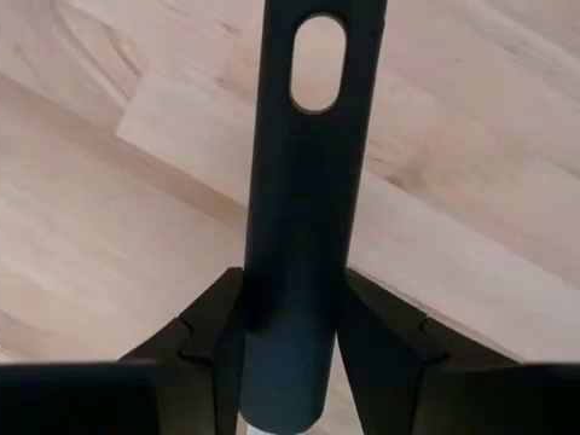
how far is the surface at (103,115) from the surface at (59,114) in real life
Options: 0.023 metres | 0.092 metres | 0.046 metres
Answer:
0.023 metres
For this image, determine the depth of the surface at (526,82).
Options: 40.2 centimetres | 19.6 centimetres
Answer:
19.6 centimetres
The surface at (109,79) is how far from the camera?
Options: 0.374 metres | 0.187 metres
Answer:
0.187 metres
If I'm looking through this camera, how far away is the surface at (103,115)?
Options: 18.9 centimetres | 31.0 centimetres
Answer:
18.9 centimetres
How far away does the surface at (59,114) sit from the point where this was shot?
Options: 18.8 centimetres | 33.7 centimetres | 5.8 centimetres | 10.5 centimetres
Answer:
18.8 centimetres
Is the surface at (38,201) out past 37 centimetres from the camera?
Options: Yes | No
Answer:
No
